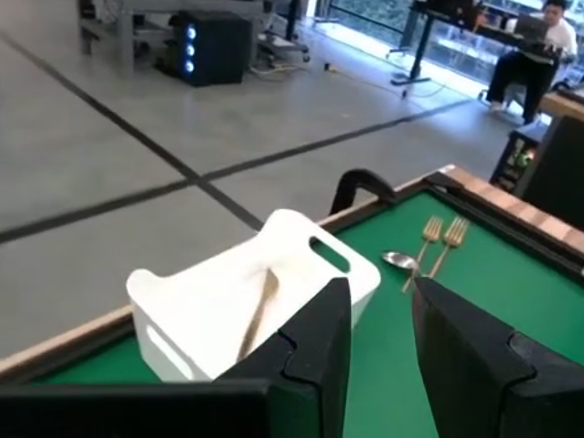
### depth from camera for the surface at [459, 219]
Roughly 0.68 m from the viewpoint.

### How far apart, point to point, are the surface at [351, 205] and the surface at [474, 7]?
4.14 m or so.

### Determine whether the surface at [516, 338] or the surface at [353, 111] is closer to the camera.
That's the surface at [516, 338].

